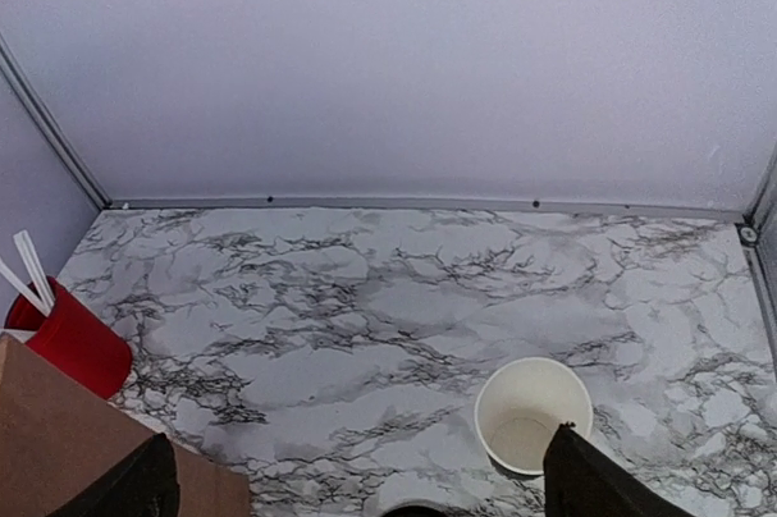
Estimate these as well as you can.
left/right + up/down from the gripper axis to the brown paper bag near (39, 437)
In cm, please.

left 16.0 centimeters, down 7.3 centimeters

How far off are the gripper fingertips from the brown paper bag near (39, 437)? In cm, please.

18.2 centimeters

